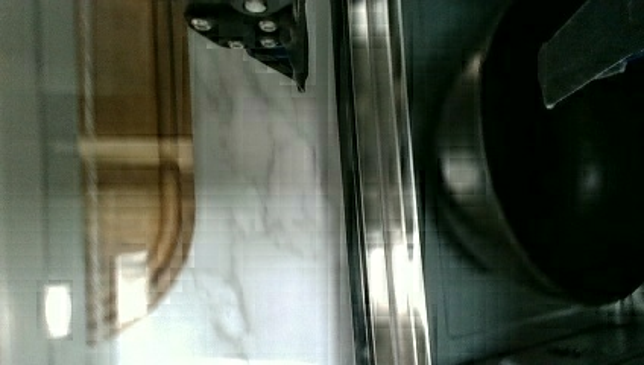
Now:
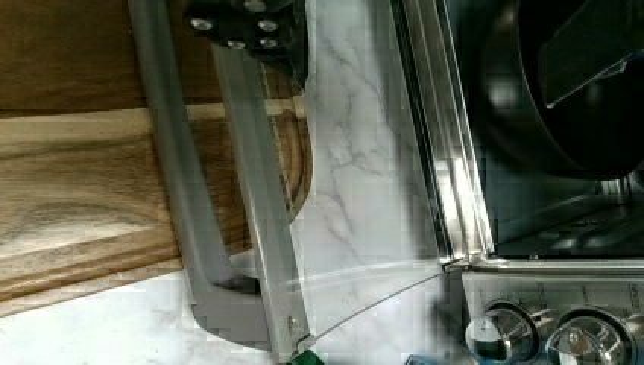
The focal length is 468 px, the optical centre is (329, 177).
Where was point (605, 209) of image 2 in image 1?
[596, 330]
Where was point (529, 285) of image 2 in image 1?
out of view
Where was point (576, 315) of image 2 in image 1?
out of view
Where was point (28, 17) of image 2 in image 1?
out of view
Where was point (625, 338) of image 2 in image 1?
out of view
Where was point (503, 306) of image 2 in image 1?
out of view
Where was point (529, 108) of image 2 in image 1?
[489, 197]
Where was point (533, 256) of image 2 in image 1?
out of view
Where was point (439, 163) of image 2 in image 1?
[374, 252]
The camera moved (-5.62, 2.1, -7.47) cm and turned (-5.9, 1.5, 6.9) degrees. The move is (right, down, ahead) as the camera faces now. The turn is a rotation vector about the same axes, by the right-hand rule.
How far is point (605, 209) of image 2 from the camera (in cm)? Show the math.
Match in image 1: (596, 330)
Lens distortion: small
Corrected for the turn = (596, 330) rotated by (5.9, -1.5, -6.9) degrees = (587, 246)
Disparity in y = 246 - 209 = 37 px
Pixels from centre = 246 - 177 = 69 px
Depth = (focal length * move down - pixels from centre * move ahead) / disparity = (468 * 2.1 - 69 * (-7.47)) / 37 = (982.8 - (-515.43)) / 37 = 1498.23 / 37 = 40.5 cm
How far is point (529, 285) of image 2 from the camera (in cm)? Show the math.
Match in image 1: out of view, so can't triangulate
Estimated depth ≈ 29.1 cm
